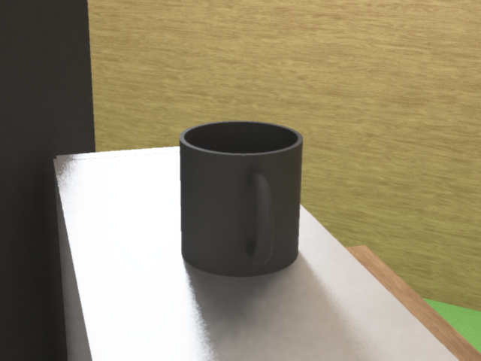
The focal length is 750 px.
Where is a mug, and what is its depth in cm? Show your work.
Location: (231, 197)
Opposite edges: (180, 198), (300, 198)
Apparent span = 300 - 180 = 120 px
Physical span ~ 7.8 cm
Distance = focal length * physical span / apparent span = 750 * 7.8 / 120 = 48.8 cm
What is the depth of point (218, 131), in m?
0.529
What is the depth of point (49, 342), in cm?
76.6
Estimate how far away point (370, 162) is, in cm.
301.2
